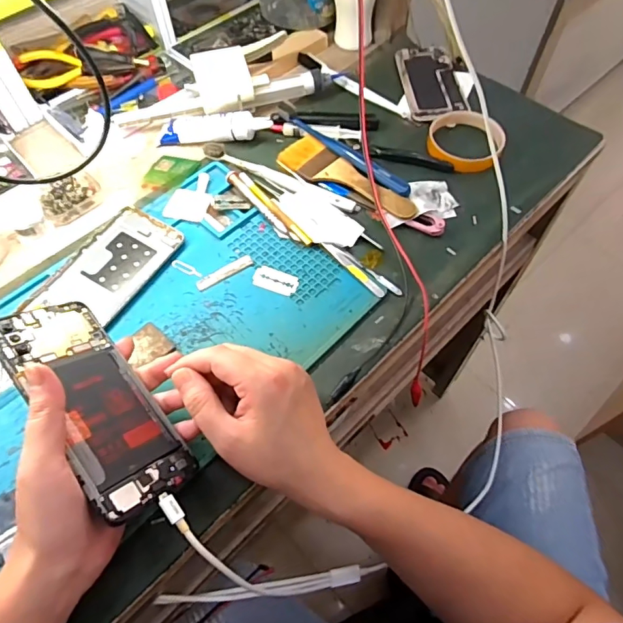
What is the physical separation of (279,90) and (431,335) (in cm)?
34.4

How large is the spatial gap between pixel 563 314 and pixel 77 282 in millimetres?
1172

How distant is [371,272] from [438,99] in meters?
0.27

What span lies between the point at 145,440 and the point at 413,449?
2.991 feet

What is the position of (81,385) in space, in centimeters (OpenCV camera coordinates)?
(-15.3, 4.9, 31.9)

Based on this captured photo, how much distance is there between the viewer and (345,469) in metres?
0.34

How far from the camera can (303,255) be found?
46.4cm

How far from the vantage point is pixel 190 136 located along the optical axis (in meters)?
0.54

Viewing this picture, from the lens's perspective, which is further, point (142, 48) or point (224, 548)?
point (142, 48)

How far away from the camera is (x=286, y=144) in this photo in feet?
1.79

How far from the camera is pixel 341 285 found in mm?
444

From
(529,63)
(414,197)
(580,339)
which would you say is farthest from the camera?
(580,339)

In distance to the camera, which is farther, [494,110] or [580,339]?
[580,339]

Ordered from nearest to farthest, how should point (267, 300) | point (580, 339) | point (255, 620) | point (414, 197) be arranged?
point (267, 300), point (414, 197), point (255, 620), point (580, 339)

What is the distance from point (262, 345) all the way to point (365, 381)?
0.306 ft

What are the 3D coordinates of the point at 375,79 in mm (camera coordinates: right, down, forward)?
(81, -296, 612)

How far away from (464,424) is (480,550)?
855 mm

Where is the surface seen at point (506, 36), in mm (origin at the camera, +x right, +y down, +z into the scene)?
(425, -600, 1043)

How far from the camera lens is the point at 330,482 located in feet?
1.05

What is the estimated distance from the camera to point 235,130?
529 millimetres

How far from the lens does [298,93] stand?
1.868 feet

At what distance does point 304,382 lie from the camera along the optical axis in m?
0.34

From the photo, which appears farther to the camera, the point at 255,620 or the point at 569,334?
the point at 569,334
